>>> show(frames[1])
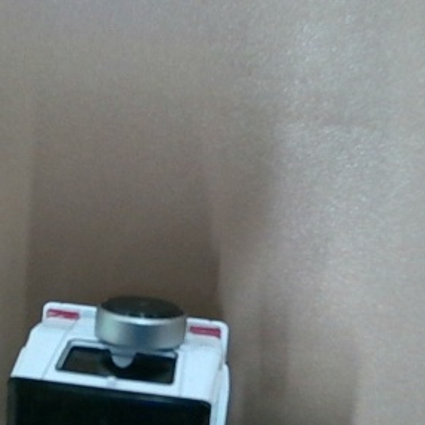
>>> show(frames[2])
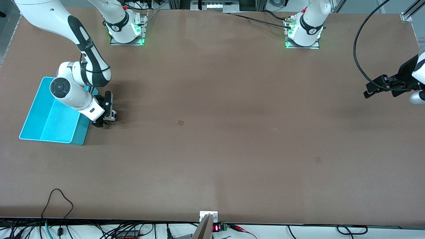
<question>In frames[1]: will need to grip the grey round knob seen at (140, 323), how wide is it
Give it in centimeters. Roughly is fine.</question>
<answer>about 2 centimetres</answer>
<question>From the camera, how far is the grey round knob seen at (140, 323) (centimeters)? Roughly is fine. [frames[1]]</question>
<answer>about 13 centimetres</answer>
